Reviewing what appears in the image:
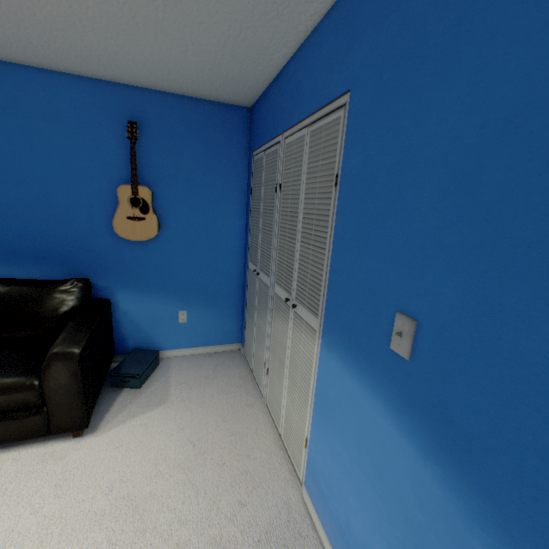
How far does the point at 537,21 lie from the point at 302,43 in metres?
1.30

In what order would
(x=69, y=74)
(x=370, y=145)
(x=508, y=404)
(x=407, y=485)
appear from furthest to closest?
(x=69, y=74), (x=370, y=145), (x=407, y=485), (x=508, y=404)

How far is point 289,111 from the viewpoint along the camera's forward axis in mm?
1699

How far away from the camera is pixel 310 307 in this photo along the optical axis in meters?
1.49

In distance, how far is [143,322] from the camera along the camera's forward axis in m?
2.74

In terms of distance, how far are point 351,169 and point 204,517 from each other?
6.15ft

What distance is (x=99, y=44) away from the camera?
166cm

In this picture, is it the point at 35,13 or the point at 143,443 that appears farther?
the point at 143,443

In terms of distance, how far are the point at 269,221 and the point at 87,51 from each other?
1587 millimetres

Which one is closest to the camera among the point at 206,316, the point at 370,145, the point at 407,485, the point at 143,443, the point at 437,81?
the point at 437,81

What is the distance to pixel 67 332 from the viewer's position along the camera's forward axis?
6.10 ft

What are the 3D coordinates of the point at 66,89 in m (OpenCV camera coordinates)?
(-1.61, -1.43, 2.12)

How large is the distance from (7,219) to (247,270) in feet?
6.59

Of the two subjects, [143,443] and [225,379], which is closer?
[143,443]

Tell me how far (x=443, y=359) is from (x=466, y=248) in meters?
0.30

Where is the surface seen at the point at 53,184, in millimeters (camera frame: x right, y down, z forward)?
(-1804, -732, 2242)

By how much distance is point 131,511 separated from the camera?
1458 millimetres

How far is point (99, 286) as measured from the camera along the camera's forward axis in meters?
2.54

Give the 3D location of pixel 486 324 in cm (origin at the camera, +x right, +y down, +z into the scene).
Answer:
(49, 11, 63)

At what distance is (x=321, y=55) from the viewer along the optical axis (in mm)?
1321

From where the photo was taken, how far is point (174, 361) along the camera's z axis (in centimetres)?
284

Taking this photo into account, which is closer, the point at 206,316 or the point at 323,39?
the point at 323,39

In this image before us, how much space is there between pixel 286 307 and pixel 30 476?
1.79 m
